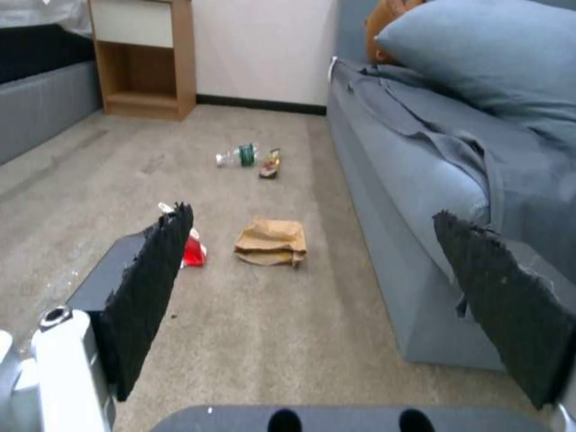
Query: The brown paper bag at (269,242) is how far from the camera (cm)?
Result: 75.7
Query: The bottle at (243,156) is how far from the camera (cm)?
Result: 117.8
Query: Please, the length of the brown paper bag at (269,242) (cm)?
Result: 17.8
Query: How far would I have to move to get from the brown paper bag at (269,242) to the bottle at (243,156) in a straight line (cm)?
Result: 49.8
